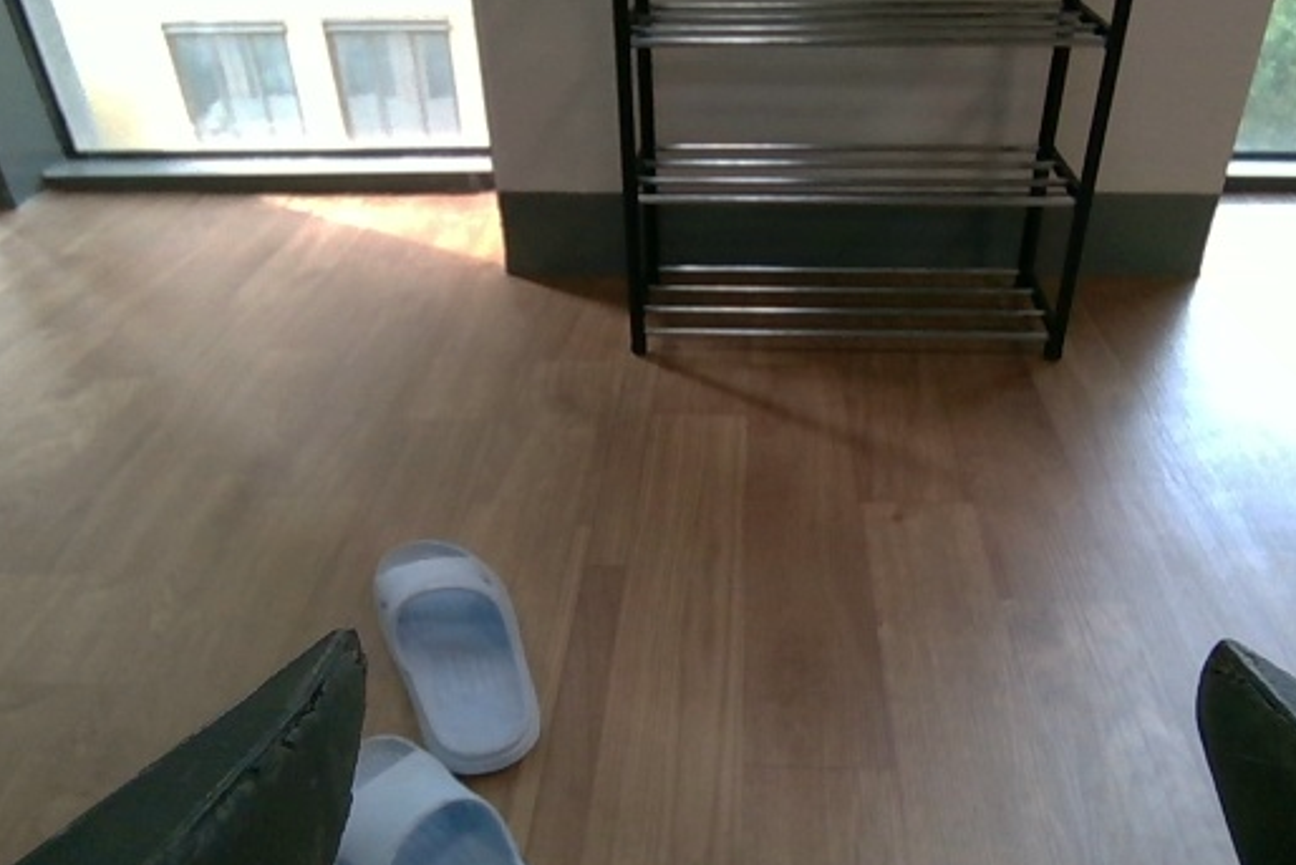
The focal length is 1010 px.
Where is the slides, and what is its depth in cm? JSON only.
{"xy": [462, 659], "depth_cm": 76.2}
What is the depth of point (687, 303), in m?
1.299
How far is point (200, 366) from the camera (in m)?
1.184
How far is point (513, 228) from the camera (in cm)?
135.8
